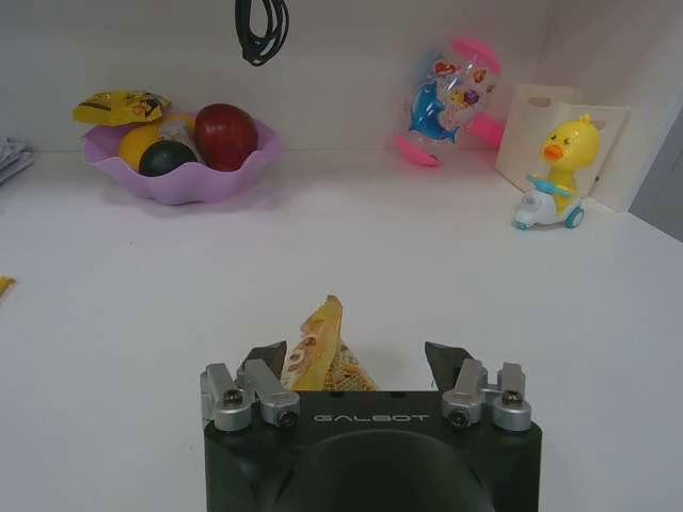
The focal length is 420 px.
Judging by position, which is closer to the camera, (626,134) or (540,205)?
(540,205)

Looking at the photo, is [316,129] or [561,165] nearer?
[561,165]

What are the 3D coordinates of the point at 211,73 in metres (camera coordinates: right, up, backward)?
(-0.163, 0.245, -0.546)

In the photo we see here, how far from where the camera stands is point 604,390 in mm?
280

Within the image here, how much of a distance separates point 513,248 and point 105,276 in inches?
15.19

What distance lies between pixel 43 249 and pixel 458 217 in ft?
1.38

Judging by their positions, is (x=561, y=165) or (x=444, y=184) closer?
(x=561, y=165)

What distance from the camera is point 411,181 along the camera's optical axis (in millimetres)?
563

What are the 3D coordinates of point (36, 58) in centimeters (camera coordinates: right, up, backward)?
(-35.5, 23.9, -49.2)

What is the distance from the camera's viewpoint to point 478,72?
53.2 centimetres

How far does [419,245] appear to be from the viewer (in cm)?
42.8

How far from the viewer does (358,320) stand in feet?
1.07

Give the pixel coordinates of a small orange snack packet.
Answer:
[320,347]

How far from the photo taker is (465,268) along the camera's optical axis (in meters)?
0.40

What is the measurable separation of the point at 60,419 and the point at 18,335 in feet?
0.28

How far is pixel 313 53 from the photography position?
1.848 feet

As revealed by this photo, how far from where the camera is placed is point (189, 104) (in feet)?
1.84

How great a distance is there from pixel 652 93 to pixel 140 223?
58.0 centimetres
